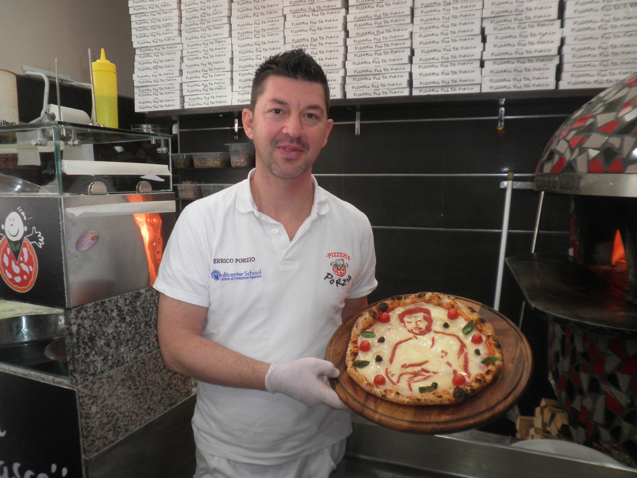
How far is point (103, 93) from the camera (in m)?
1.38
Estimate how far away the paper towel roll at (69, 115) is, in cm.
166.0
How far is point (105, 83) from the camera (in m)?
1.38
